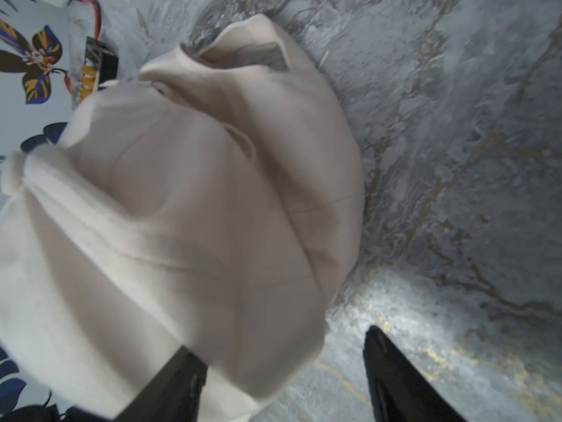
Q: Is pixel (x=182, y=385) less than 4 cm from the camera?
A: No.
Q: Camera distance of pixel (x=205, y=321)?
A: 8.5 cm.
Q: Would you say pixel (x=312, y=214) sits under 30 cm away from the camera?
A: Yes.
